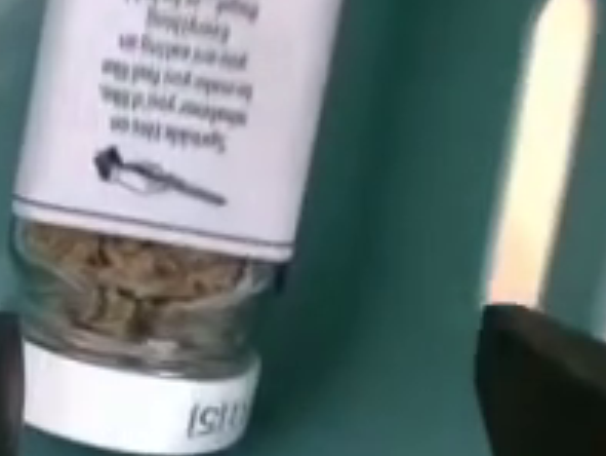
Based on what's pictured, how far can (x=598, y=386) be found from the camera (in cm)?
8.8

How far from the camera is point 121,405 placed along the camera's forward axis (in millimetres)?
150

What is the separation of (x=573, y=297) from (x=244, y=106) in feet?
0.168

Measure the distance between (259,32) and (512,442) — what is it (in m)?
0.069

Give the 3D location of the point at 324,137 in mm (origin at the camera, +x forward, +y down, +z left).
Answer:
(188, -17, -3)

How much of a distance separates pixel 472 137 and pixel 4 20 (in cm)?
8.7

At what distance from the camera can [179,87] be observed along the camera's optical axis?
0.466ft

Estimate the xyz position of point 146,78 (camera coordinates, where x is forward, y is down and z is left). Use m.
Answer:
(0.141, -0.021, 0.023)

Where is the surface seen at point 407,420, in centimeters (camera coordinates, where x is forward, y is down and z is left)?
(15.7, 2.9, -1.5)

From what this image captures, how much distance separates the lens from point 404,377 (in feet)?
0.532

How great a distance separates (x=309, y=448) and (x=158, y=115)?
0.209 feet

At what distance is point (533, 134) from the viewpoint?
0.198 m

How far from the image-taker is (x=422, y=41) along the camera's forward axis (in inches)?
6.80

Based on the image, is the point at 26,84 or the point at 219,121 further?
the point at 26,84

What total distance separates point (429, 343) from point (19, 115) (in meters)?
0.084

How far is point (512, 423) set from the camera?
0.103 m

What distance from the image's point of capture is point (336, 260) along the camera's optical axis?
0.619 feet

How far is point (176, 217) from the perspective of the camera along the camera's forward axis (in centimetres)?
14.5

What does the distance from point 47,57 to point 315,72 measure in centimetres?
3.9
